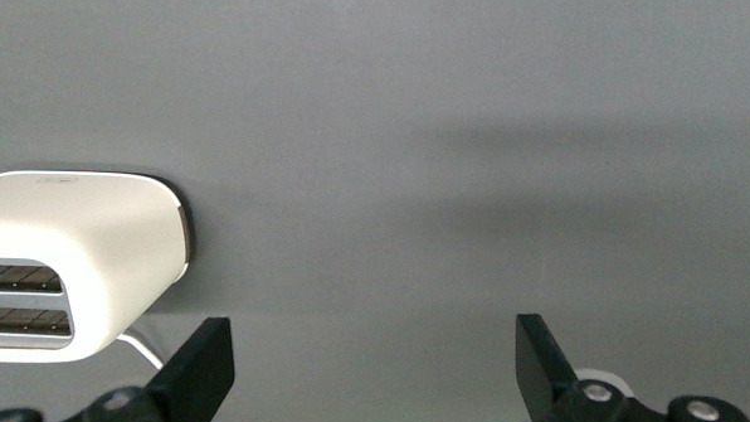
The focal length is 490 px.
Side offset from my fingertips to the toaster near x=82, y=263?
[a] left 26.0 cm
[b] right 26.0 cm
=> [a]
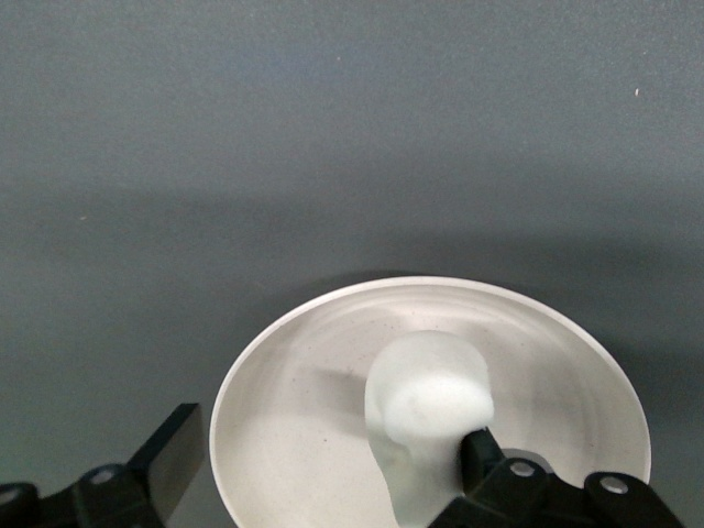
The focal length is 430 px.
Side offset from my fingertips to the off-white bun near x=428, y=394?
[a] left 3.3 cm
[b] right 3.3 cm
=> [b]
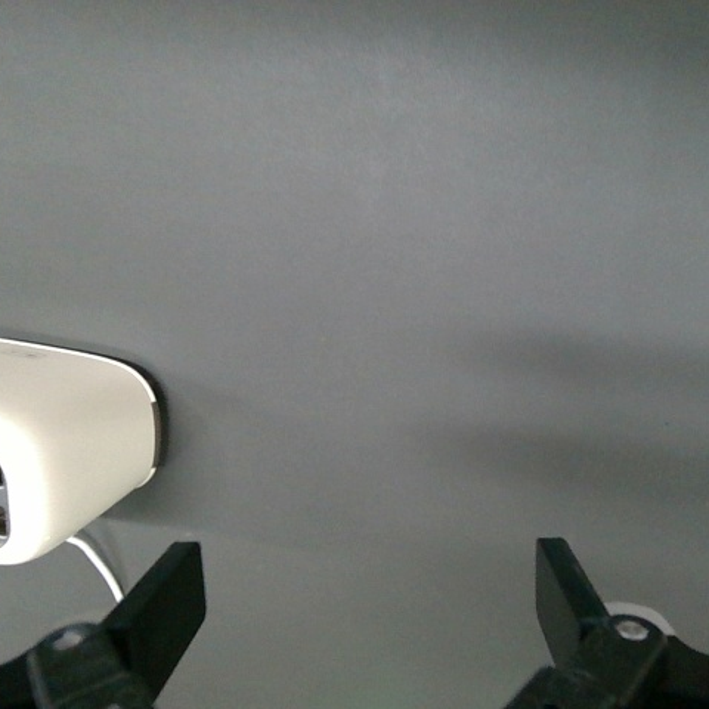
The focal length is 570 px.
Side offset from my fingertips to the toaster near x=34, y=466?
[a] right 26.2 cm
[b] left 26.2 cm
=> [b]
